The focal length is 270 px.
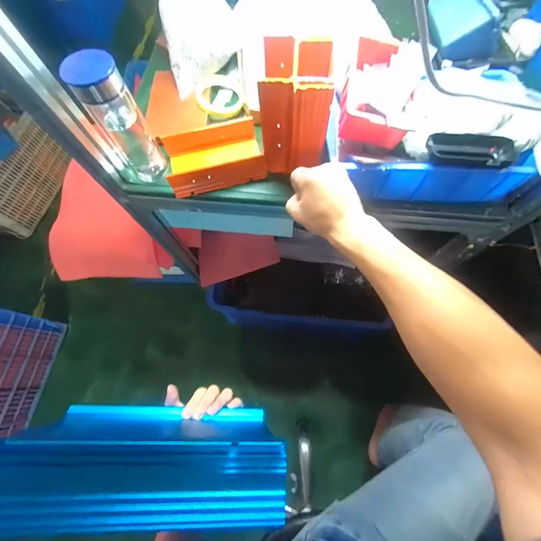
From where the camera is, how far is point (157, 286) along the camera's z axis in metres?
1.060

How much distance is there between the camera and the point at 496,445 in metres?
0.192

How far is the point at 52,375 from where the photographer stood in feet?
3.701

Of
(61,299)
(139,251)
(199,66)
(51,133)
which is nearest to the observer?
(51,133)

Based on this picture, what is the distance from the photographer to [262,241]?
83.8 cm

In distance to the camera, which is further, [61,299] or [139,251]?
[61,299]

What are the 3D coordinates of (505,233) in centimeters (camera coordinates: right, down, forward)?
(42.7, -6.7, 48.8)

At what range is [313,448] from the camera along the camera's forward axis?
95.4 centimetres

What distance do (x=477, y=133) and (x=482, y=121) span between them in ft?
0.059

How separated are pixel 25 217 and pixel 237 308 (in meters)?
1.202

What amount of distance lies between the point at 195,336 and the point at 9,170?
107.9cm

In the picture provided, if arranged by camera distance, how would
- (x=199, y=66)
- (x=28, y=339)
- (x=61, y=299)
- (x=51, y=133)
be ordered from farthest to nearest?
(x=61, y=299), (x=28, y=339), (x=199, y=66), (x=51, y=133)

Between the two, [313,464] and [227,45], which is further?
[313,464]

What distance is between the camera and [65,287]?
49.29 inches

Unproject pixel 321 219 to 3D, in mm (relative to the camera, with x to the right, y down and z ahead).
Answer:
(63, -64, 337)

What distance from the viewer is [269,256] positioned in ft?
2.779

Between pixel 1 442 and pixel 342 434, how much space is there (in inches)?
37.83

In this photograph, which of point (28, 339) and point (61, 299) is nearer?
point (28, 339)

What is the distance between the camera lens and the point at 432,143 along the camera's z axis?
37.8 cm

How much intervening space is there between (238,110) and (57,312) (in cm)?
130.1

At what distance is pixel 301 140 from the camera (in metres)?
0.394

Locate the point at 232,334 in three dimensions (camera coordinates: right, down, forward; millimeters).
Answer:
(-162, 274, 1148)

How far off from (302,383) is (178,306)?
58.5 centimetres
